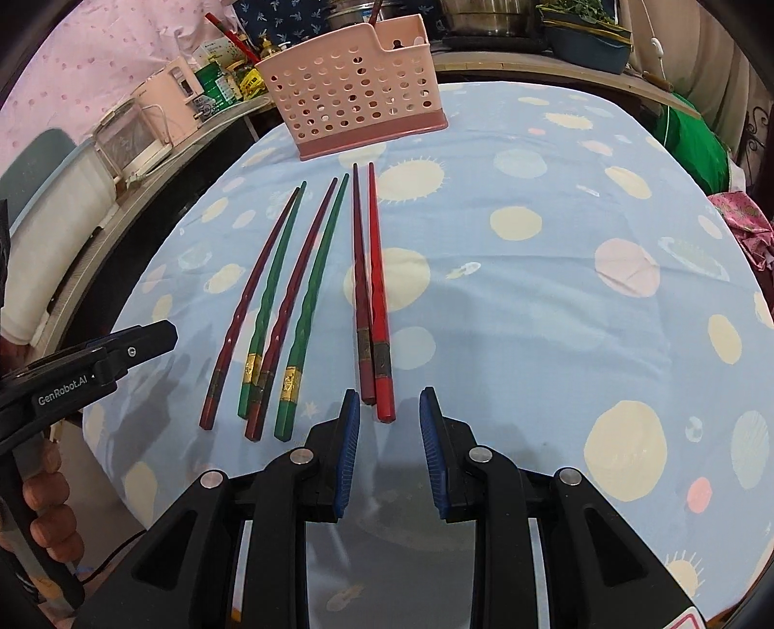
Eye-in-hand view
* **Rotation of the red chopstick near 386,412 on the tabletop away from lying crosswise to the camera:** 88°
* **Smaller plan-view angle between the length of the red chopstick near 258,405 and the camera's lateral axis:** 73°
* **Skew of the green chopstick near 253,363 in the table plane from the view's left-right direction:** 76°
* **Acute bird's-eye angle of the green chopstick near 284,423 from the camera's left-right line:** 80°
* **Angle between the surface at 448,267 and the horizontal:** 0°
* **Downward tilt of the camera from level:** 53°
